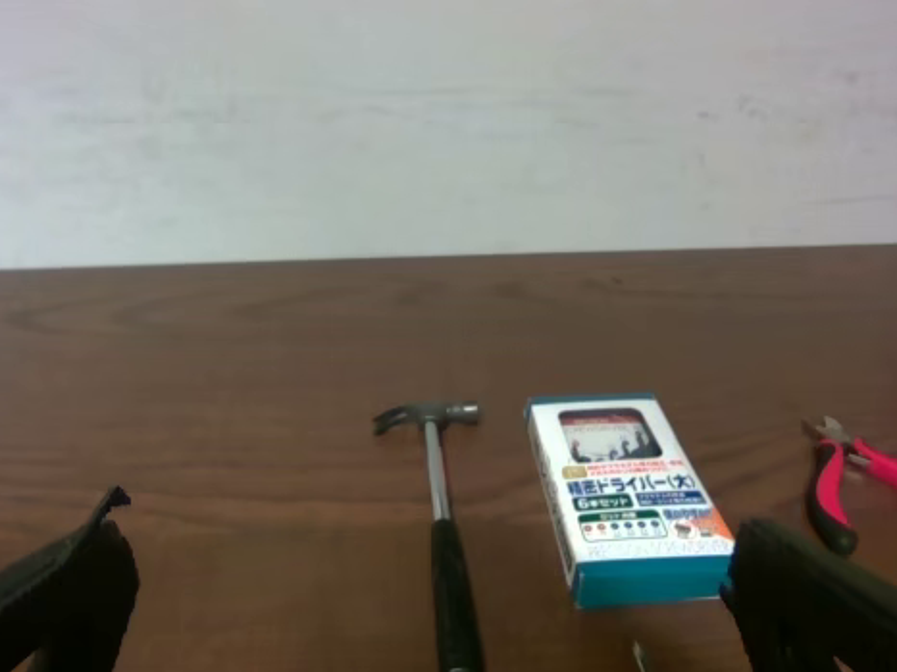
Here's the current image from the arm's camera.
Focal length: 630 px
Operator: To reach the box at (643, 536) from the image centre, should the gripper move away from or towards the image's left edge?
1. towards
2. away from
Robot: 2.
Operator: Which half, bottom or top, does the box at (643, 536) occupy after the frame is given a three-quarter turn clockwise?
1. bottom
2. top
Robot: 2.
